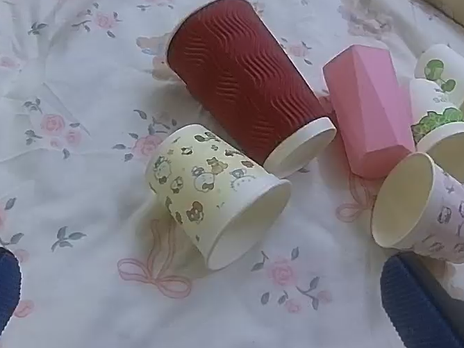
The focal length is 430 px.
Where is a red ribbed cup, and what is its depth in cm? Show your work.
Position in the image: (233, 65)
Edge pixels: (204, 106), (281, 47)
Apparent span = √((281 − 204)² + (106 − 47)²) = 97 px
Physical span ≈ 7.2 cm
Depth = focal length × physical span ÷ apparent span = 430 × 7.2 ÷ 97 = 31.9 cm
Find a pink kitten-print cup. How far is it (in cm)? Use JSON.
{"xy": [426, 212], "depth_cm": 23.9}
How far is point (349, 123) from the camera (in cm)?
31.8
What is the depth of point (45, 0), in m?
0.42
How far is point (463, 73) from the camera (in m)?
0.34
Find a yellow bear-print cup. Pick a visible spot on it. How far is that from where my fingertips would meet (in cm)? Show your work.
Where the fingertips would meet: at (198, 242), depth ≈ 13.1 cm
Yellow bear-print cup: at (225, 200), depth ≈ 22.7 cm
Forward = object depth − fingertip depth = 22.7 − 13.1 = 9.6 cm
Right of the fingertips ≈ 1.4 cm
Down from the fingertips ≈ 0.2 cm
Straight-line distance = √(forward² + right² + down²) = √(9.6² + 1.4² + 0.2²) = 9.7 cm
